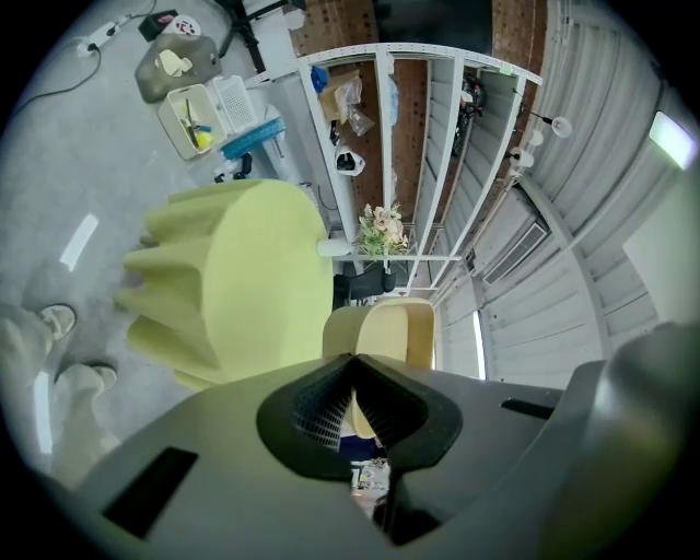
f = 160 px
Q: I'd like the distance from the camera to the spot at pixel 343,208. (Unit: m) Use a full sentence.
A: The spot at pixel 343,208 is at a depth of 1.578 metres.
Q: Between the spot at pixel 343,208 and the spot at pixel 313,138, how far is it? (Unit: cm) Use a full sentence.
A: distance from the spot at pixel 313,138 to the spot at pixel 343,208 is roughly 87.8 centimetres
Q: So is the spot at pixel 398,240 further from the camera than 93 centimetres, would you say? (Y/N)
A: N
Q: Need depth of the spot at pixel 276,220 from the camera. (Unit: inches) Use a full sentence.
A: The range from the camera to the spot at pixel 276,220 is 14.4 inches.
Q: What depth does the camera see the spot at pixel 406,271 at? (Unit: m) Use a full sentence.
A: The estimated depth of the spot at pixel 406,271 from the camera is 3.286 metres.
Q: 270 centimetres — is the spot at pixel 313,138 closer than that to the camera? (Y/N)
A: Y
